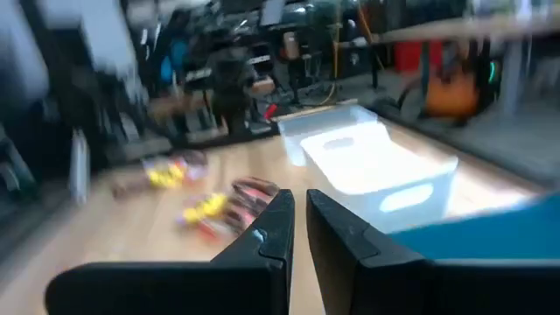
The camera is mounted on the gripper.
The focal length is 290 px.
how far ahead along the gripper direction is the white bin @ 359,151 Approx. 35.5 centimetres.
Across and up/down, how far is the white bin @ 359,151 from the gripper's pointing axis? Right 12.3 centimetres / down 10.6 centimetres.
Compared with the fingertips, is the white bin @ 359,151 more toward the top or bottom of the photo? Top.
